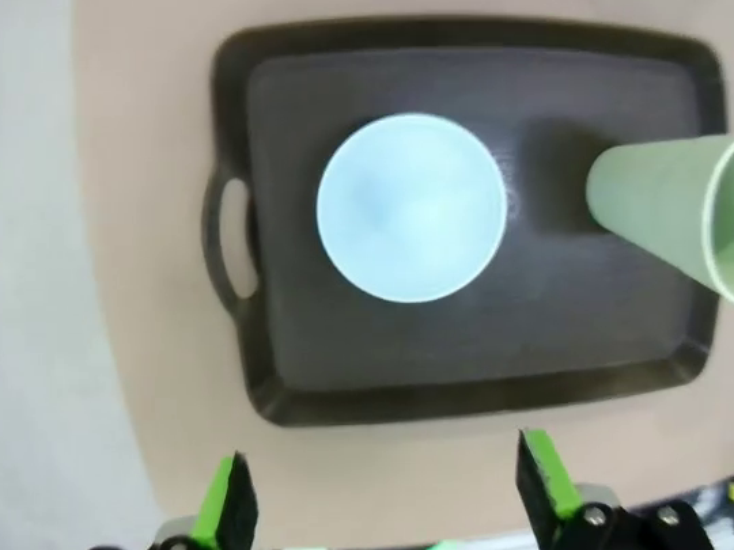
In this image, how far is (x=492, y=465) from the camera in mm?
437

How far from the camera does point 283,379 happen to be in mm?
371

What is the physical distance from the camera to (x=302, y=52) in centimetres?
31.1

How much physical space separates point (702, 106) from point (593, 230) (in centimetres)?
17.1

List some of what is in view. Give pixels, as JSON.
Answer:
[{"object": "blue bowl", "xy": [413, 205]}]

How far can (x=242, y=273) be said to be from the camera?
1.145ft

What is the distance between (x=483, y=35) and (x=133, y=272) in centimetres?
31.0

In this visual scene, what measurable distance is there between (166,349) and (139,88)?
196mm

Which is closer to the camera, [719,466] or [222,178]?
[222,178]

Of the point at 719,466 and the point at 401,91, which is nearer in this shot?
the point at 401,91

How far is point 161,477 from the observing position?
1.269 feet

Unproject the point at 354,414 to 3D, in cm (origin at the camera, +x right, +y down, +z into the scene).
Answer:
(-0.9, 11.0, 37.6)

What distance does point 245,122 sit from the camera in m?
0.32

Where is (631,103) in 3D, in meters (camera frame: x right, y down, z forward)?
(0.221, -0.142, 0.354)

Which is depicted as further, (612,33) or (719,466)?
(719,466)

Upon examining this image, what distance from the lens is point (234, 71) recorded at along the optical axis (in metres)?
0.31

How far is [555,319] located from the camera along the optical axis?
39.6 cm

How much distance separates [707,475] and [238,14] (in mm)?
699
